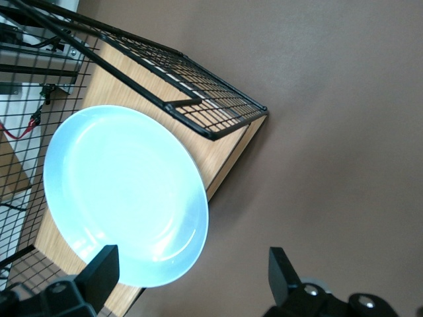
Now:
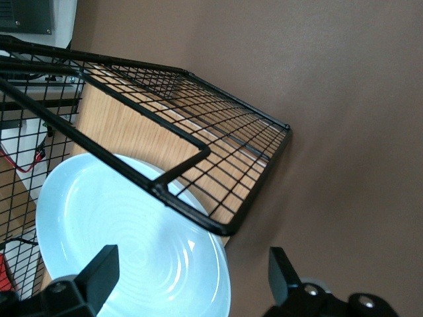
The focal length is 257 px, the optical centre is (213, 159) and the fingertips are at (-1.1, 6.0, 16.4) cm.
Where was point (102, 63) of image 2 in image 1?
[114, 33]
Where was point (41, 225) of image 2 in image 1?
[49, 170]
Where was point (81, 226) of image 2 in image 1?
[84, 172]
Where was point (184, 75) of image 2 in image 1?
[178, 56]
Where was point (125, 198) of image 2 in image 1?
[127, 148]
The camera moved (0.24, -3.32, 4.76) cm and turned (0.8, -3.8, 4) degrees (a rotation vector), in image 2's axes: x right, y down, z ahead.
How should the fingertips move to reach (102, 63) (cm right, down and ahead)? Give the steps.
Same point in image 1: (114, 33)
Lens distortion: small
With the camera's turn undone = (114, 33) rotated by (-0.8, 3.8, -4) degrees = (126, 47)
Parallax in x = 126 − 102 = 24 px
Pixels from centre = 126 − 213 = -87 px
Depth = (focal length × move right − pixels from centre × move ahead) / parallax = (257 × 0.24 − (-87) × 4.76) / 24 = (61.68 − (-414.12)) / 24 = 475.8 / 24 = 19.8 cm
Right of the camera ≈ -8.7 cm
Down from the camera ≈ -7.5 cm
From the fingertips = (right, down, depth) − fingertips = (-8.7, -7.5, 19.8) − (-1.1, 6.0, 16.4) = (-7.6, -13.5, 3.4) cm
Would closing now pinch that exact spot? no
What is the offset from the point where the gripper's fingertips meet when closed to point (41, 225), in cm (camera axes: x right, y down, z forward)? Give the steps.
Same point in image 1: (49, 170)
Lens distortion: small
With the camera's turn undone = (49, 170) rotated by (-0.8, 3.8, -4) degrees = (73, 184)
Parallax in y = 184 − 225 = -41 px
Pixels from centre = 184 − 159 = 25 px
Depth = (focal length × move down − pixels from centre × move ahead) / parallax = (257 × (-3.32) − 25 × 4.76) / (-41) = (-853.24 − 119) / (-41) = -972.24 / (-41) = 23.7 cm
Right of the camera ≈ -16.0 cm
Down from the camera ≈ 6.2 cm
From the fingertips = (right, down, depth) − fingertips = (-16.0, 6.2, 23.7) − (-1.1, 6.0, 16.4) = (-14.9, 0.2, 7.3) cm
Would closing now pinch that exact spot? no
